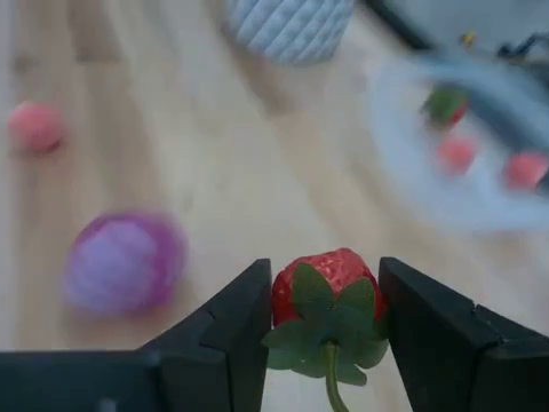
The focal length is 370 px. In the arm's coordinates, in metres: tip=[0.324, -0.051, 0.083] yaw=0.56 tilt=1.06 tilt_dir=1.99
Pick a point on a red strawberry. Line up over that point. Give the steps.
Red strawberry: at (331, 275)
Where the gripper would land: (326, 272)
Error right in the image ≈ -0.003 m
Error up in the image ≈ -0.006 m
Image right, in the arm's axes = (cos(yaw), sin(yaw)) = (cos(0.56), sin(0.56)) = (0.847, 0.531)
Image up, in the arm's axes = (-sin(yaw), cos(yaw)) = (-0.531, 0.847)
Move = error right × image right + error up × image up = -0.003 × (0.847, 0.531) + (-0.006) × (-0.531, 0.847) = (0.001, -0.007) m
Target = tip + move = (0.324, -0.051) + (0.001, -0.007) = (0.325, -0.058) m
Distance to move = √(0.001² + (-0.007)²) = 0.007 m
Lined up already (within 0.02 m)? 0.007 < 0.02, so yes
